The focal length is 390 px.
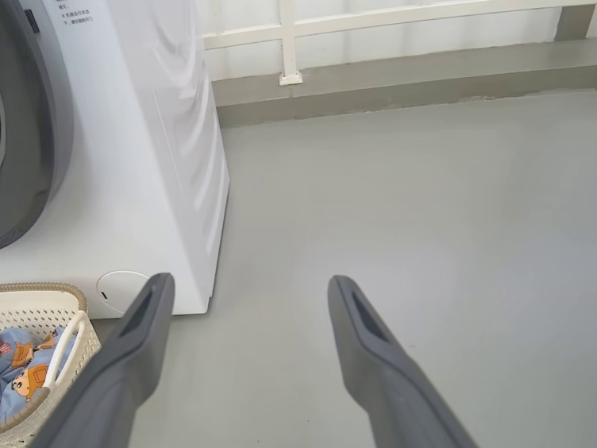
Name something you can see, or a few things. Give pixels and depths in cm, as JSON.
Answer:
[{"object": "machine", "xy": [152, 136], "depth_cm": 43.9}, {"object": "white railing", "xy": [445, 11], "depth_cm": 121.7}]

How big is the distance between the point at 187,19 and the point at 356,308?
0.67 metres

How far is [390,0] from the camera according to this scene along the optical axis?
1296 millimetres

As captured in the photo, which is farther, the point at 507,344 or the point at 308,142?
the point at 308,142

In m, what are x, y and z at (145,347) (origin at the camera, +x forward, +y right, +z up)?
(0.078, -0.032, -0.026)

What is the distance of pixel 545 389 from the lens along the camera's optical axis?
1.742 ft

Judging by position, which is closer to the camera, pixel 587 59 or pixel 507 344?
pixel 507 344

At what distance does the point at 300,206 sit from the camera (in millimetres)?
888

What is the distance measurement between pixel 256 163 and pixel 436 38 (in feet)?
2.70

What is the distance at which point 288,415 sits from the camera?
51.1 centimetres

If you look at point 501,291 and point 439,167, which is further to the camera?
point 439,167

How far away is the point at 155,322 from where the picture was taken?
8.5 cm

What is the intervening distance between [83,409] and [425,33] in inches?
62.61

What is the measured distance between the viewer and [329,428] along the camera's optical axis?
497 mm

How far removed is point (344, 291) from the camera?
0.11 meters

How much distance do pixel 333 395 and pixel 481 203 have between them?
1.725 ft

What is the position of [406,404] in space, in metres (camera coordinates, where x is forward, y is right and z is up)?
(0.074, 0.020, -0.034)

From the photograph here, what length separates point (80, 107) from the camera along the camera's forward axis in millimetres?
405
